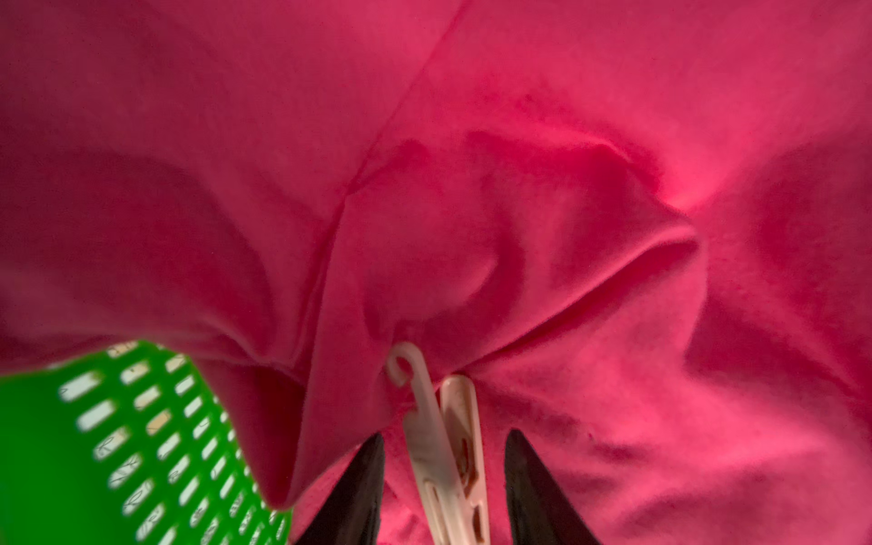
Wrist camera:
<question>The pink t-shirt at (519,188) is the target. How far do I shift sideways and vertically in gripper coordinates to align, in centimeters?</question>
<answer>Shift 2.1 centimeters to the right and 7.0 centimeters up.</answer>
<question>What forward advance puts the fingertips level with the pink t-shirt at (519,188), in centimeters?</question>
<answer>It's 1.9 centimeters.</answer>
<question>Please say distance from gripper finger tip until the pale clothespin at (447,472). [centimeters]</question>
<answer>About 0.8 centimeters straight-line.</answer>
